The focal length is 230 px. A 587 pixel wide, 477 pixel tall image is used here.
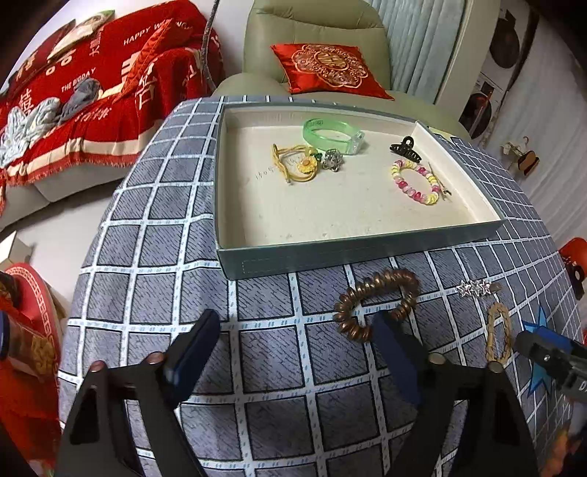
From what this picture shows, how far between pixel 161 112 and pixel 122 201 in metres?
0.656

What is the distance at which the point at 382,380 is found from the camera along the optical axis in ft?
0.371

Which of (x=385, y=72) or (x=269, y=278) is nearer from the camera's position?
(x=269, y=278)

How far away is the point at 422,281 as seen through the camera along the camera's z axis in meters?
0.155

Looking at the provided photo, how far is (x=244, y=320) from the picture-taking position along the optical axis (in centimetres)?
12.7

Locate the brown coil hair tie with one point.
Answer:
(378, 302)

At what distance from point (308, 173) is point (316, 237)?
0.072 m

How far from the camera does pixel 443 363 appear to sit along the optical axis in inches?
2.49

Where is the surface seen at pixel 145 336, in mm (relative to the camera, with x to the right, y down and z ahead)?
(-95, 54, 111)

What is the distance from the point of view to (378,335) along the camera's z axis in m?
0.103

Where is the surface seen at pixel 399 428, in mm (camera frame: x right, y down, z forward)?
(63, 107, 95)

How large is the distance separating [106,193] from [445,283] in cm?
133.9

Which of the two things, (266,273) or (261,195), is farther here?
(261,195)

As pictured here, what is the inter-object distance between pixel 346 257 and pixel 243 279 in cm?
6.8

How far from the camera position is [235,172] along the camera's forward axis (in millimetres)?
193

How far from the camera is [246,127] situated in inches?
9.68

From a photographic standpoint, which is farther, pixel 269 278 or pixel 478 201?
pixel 478 201

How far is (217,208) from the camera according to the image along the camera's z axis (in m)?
0.130
